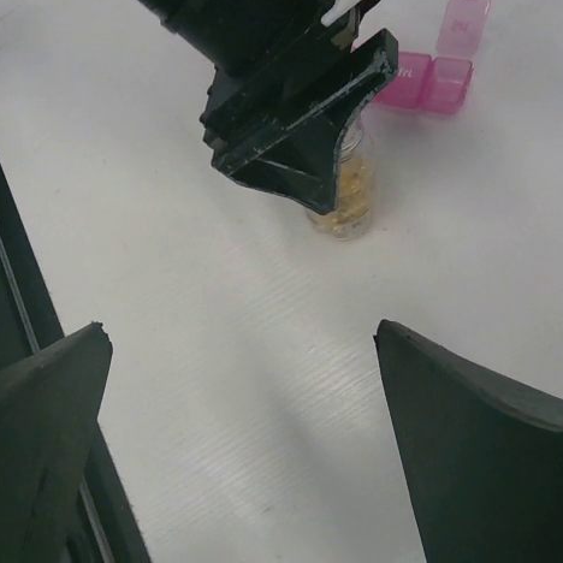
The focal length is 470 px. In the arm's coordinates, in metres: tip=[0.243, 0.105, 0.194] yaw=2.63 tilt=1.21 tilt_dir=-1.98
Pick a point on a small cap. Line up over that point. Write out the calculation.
Small cap: pixel (463, 27)
Where the gripper would land: (317, 387)
Error right in the image ≈ 0.120 m
Error up in the image ≈ 0.244 m
Image right, in the arm's axes = (cos(yaw), sin(yaw)) = (cos(2.63), sin(2.63)) = (-0.872, 0.490)
Image up, in the arm's axes = (-sin(yaw), cos(yaw)) = (-0.490, -0.872)
Move = error right · image right + error up · image up = 0.120 · (-0.872, 0.490) + 0.244 · (-0.490, -0.872) = (-0.224, -0.154) m
Goal = tip + move = (0.243, 0.105) + (-0.224, -0.154) = (0.019, -0.049) m
Length of the move = √((-0.224)² + (-0.154)²) = 0.272 m
Already lined up (within 0.02 m)? 0.272 ≥ 0.02, so no
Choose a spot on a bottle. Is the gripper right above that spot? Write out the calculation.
Bottle: pixel (348, 223)
Where the gripper would land: (317, 387)
Error right in the image ≈ 0.029 m
Error up in the image ≈ 0.109 m
Image right, in the arm's axes = (cos(yaw), sin(yaw)) = (cos(2.63), sin(2.63)) = (-0.872, 0.490)
Image up, in the arm's axes = (-sin(yaw), cos(yaw)) = (-0.490, -0.872)
Move = error right · image right + error up · image up = 0.029 · (-0.872, 0.490) + 0.109 · (-0.490, -0.872) = (-0.079, -0.081) m
Goal = tip + move = (0.243, 0.105) + (-0.079, -0.081) = (0.164, 0.024) m
Length of the move = √((-0.079)² + (-0.081)²) = 0.113 m
Lined up (within 0.02 m)? 0.113 ≥ 0.02, so no
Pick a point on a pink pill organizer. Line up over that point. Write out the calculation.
Pink pill organizer: pixel (428, 84)
Where the gripper would land: (317, 387)
Error right in the image ≈ 0.092 m
Error up in the image ≈ 0.209 m
Image right, in the arm's axes = (cos(yaw), sin(yaw)) = (cos(2.63), sin(2.63)) = (-0.872, 0.490)
Image up, in the arm's axes = (-sin(yaw), cos(yaw)) = (-0.490, -0.872)
Move = error right · image right + error up · image up = 0.092 · (-0.872, 0.490) + 0.209 · (-0.490, -0.872) = (-0.183, -0.137) m
Goal = tip + move = (0.243, 0.105) + (-0.183, -0.137) = (0.060, -0.032) m
Length of the move = √((-0.183)² + (-0.137)²) = 0.229 m
Already lined up (within 0.02 m)? 0.229 ≥ 0.02, so no
